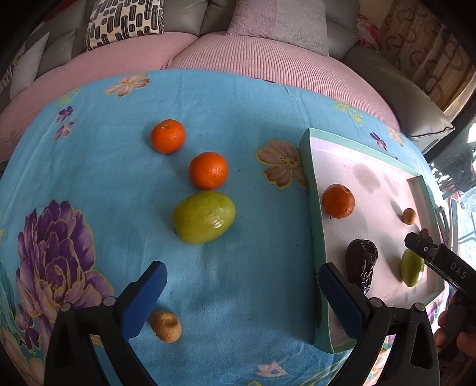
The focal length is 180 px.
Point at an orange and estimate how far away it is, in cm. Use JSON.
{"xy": [167, 136], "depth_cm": 16.1}
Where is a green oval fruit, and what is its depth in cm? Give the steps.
Pixel: (204, 216)
Endpoints: (175, 228), (233, 204)
Apparent size = √((233 - 175)² + (228 - 204)²) = 63 px
Physical size ≈ 4.7 cm
Depth = focal length · physical size / apparent size = 180 · 4.7 / 63 = 13.4 cm
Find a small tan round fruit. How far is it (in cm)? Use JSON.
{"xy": [166, 324], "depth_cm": 10.2}
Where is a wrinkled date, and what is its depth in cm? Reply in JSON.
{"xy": [361, 254], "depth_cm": 13.3}
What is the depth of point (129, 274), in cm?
12.4
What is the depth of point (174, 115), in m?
0.202
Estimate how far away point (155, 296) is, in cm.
8.7
